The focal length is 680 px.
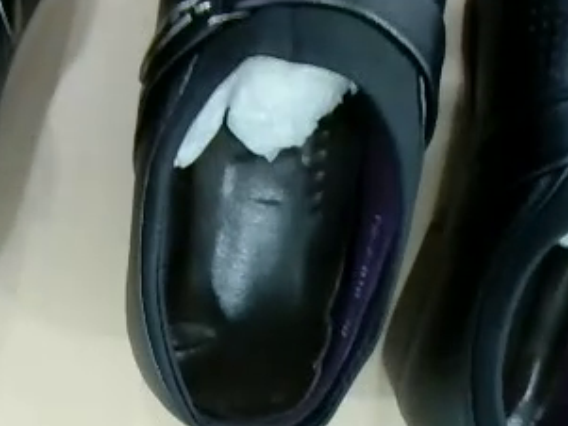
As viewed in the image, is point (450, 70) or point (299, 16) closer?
point (299, 16)

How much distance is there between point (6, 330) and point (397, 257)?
0.162 meters

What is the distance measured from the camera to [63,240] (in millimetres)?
250

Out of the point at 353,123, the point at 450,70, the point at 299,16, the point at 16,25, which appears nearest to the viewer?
the point at 299,16

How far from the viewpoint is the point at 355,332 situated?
0.191 meters

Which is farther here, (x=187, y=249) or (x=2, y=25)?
(x=187, y=249)

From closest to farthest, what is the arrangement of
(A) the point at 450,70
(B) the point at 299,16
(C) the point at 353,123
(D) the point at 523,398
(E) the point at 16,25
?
1. (B) the point at 299,16
2. (E) the point at 16,25
3. (C) the point at 353,123
4. (D) the point at 523,398
5. (A) the point at 450,70

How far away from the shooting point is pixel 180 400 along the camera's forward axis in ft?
0.588

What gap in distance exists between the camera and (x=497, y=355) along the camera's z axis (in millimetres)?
193

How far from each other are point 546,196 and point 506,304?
33 millimetres

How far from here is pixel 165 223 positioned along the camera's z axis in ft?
0.591

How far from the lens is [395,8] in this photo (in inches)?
6.30

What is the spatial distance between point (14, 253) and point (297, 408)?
12.6 cm

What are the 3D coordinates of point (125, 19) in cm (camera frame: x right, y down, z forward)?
(-5.6, -6.9, 23.4)

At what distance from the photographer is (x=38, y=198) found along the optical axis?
245mm

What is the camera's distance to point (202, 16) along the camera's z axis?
16.1 centimetres

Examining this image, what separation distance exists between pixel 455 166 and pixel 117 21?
13.9 centimetres

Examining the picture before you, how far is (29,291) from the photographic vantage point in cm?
25.2

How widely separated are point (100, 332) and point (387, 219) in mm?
136

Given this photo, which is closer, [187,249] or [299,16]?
[299,16]

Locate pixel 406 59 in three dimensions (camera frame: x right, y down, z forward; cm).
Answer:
(2.9, -3.7, 15.9)

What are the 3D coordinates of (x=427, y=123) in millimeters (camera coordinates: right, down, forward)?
(36, -23, 173)

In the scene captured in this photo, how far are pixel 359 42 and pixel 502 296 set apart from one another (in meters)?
0.086
